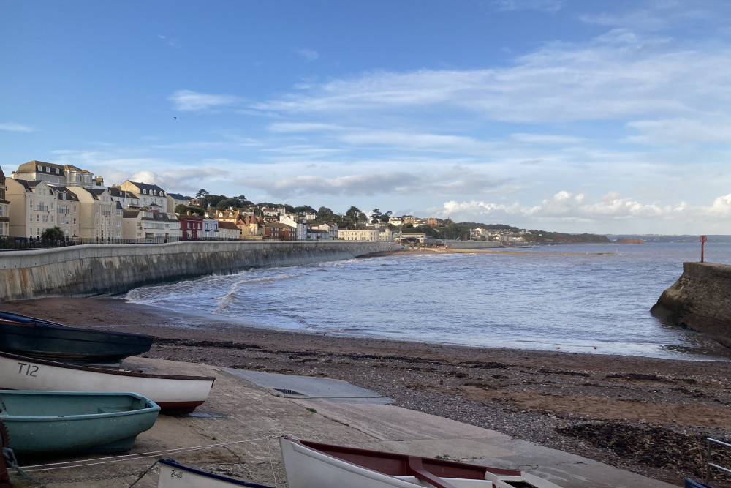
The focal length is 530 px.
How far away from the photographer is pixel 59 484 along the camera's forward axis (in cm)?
464

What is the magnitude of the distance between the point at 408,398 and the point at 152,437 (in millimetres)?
5890

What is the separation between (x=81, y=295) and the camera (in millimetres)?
32531

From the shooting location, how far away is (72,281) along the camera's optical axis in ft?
105

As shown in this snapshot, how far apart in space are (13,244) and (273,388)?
30275 mm

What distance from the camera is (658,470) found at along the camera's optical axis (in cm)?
747

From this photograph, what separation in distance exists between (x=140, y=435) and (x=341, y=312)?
75.1 ft

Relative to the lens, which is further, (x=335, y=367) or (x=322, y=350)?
(x=322, y=350)

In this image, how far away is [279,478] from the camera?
225 inches

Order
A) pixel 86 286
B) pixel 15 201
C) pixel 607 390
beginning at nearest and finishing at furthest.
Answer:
1. pixel 607 390
2. pixel 86 286
3. pixel 15 201

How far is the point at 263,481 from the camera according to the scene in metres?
5.52

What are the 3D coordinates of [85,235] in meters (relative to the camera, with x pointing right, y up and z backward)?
(-33.18, 1.04, -62.25)

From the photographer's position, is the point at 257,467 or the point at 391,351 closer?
the point at 257,467

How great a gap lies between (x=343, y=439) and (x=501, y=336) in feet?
51.9

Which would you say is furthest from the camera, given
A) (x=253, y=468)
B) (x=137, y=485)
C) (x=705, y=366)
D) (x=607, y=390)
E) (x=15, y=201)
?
(x=15, y=201)

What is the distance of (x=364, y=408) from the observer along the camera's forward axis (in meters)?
9.68

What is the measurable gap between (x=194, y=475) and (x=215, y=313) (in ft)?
81.2

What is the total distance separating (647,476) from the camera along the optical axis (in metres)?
7.25

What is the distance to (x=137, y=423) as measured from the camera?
5.50m

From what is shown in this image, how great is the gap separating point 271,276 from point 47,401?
51.8 metres

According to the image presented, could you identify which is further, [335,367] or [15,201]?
[15,201]

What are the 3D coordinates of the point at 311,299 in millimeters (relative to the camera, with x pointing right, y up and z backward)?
(-3672, -3746, -35469)

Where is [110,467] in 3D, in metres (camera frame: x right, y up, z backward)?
(-2.54, -2.22, -5.25)
